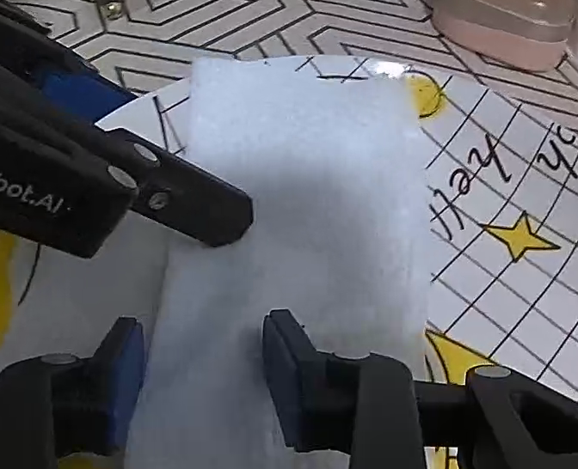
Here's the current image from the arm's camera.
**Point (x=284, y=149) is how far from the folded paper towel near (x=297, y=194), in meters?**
0.021 m

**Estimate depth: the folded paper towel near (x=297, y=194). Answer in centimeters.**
17.5 cm

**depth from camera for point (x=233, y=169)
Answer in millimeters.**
183 mm

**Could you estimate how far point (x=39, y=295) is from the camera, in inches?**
6.0 in

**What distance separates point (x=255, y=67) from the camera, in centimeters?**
21.1 cm

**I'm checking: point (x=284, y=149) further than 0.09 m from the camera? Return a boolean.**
true

